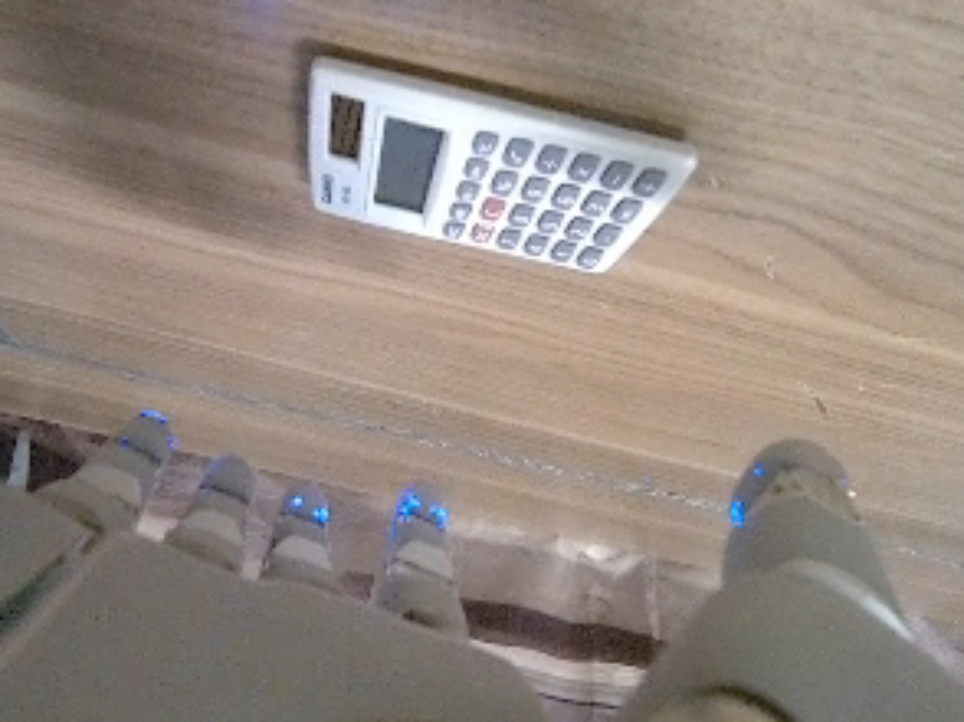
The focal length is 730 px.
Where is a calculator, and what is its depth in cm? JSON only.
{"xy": [470, 169], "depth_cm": 16.5}
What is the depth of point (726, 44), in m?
0.130
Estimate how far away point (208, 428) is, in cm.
56.9
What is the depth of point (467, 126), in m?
0.153
